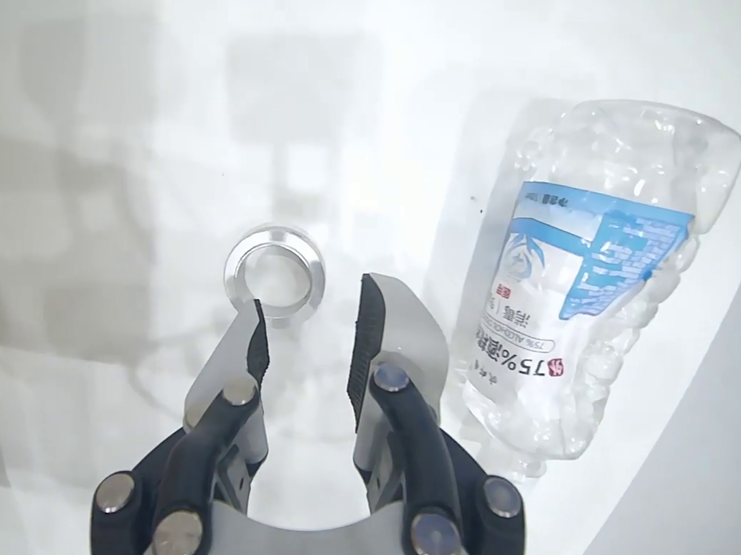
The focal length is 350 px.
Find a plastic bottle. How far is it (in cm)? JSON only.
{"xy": [622, 190], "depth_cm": 10.7}
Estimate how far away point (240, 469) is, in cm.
8.2
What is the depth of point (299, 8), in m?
0.141
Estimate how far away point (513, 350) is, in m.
0.135
